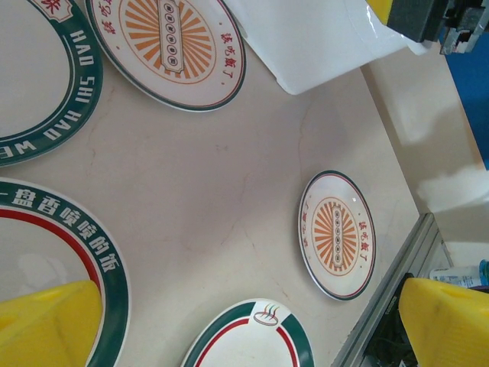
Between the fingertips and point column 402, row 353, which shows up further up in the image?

In the image, the fingertips appear further up.

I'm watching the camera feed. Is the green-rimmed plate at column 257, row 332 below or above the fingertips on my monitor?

In the photo, the green-rimmed plate at column 257, row 332 is below the fingertips.

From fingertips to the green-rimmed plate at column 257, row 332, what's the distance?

0.249 m away.

